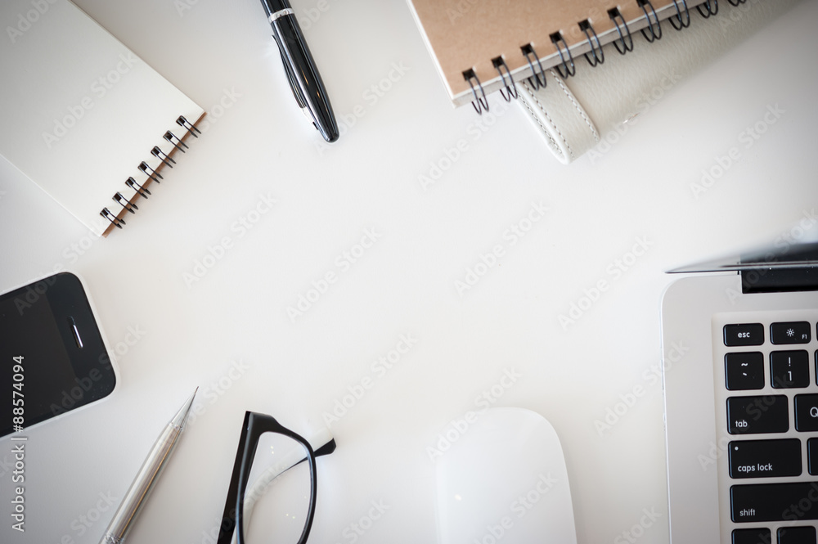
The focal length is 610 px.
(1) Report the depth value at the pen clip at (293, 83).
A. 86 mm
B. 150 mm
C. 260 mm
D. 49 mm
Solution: C
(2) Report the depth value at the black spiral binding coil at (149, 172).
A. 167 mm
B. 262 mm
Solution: B
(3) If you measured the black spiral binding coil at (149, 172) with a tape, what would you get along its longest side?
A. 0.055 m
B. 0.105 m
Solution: A
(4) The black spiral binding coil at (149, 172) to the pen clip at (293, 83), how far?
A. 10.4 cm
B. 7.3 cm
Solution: B
